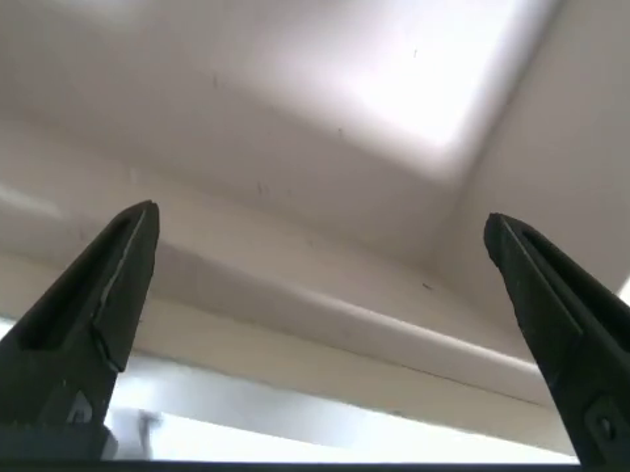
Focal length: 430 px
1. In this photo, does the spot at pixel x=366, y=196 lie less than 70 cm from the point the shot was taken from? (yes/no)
Yes
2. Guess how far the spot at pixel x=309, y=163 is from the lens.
Estimated at 27.1 cm.
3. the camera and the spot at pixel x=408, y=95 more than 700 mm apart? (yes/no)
No
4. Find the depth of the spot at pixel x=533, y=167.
Close to 25.3 cm.
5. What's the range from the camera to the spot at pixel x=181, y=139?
The camera is 24.8 cm from the spot at pixel x=181, y=139.
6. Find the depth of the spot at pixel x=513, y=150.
Around 26.8 cm.
